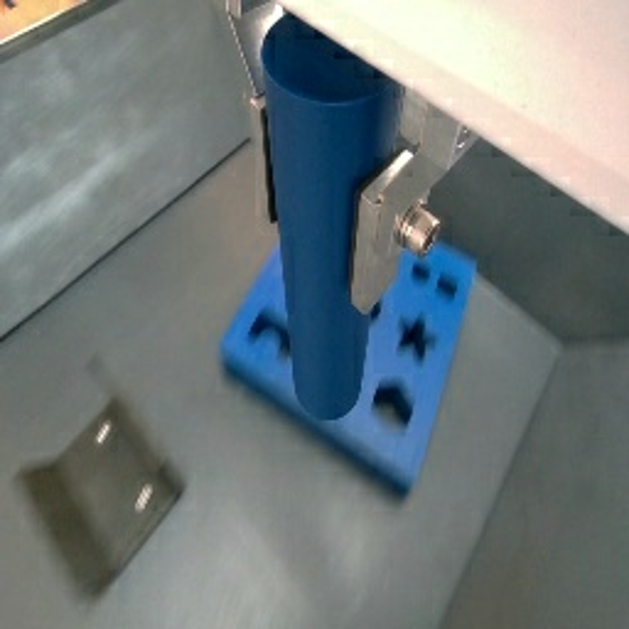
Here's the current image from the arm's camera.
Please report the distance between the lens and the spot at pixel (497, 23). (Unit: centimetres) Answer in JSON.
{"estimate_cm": 6.0}
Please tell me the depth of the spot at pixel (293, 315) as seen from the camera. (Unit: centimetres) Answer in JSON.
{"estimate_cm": 15.6}
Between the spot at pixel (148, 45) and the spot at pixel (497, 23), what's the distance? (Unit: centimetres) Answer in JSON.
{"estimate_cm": 61.1}
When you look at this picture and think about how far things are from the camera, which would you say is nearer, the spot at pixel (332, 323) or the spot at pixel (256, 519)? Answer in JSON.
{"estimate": "spot at pixel (332, 323)"}
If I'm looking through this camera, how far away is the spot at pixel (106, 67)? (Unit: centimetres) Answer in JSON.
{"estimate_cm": 52.1}
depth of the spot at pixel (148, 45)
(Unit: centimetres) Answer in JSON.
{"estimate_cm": 55.0}
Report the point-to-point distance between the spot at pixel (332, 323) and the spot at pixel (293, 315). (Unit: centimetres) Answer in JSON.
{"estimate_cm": 1.7}
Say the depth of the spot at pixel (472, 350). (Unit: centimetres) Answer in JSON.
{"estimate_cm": 48.3}
